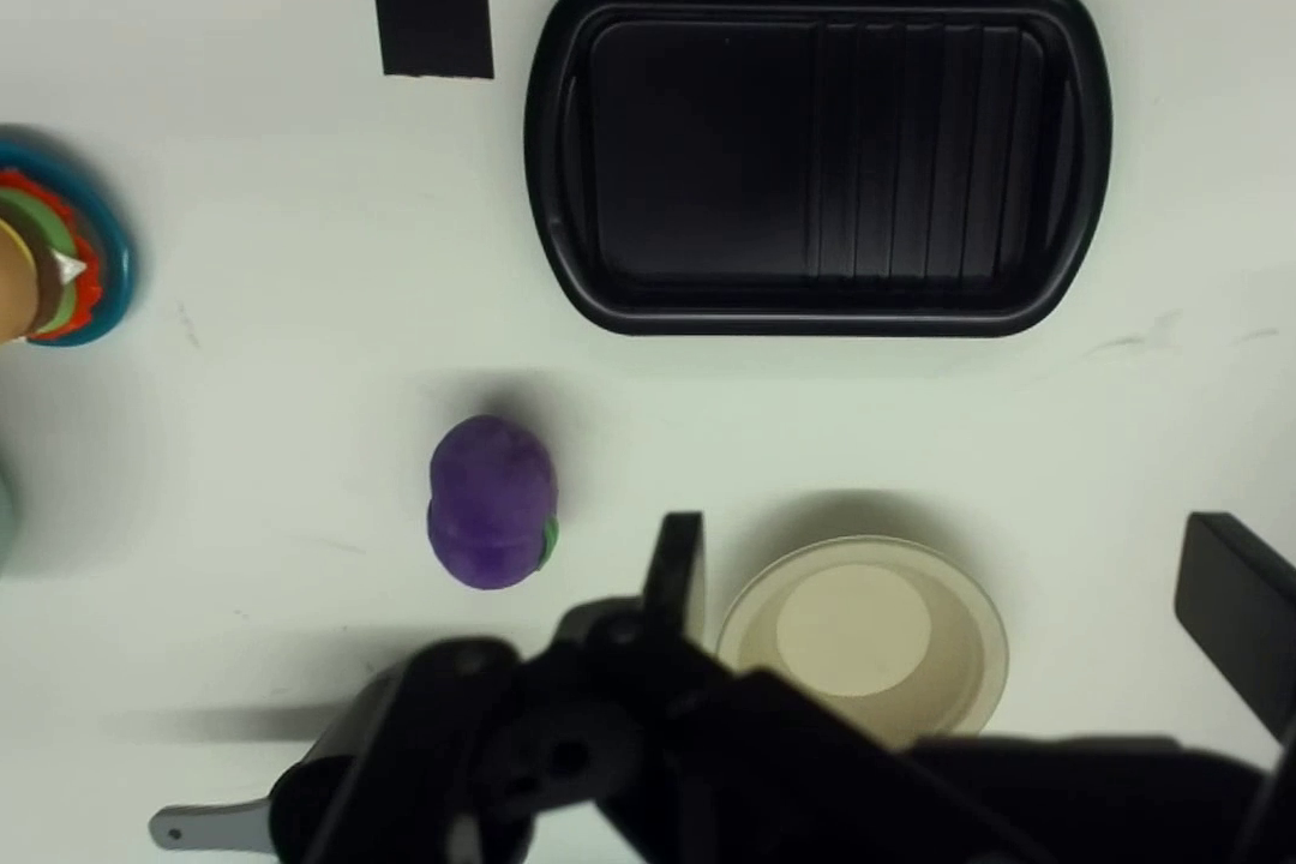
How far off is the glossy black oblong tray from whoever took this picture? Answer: 41 cm
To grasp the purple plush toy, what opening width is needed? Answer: 6 cm
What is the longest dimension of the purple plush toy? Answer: 8 cm
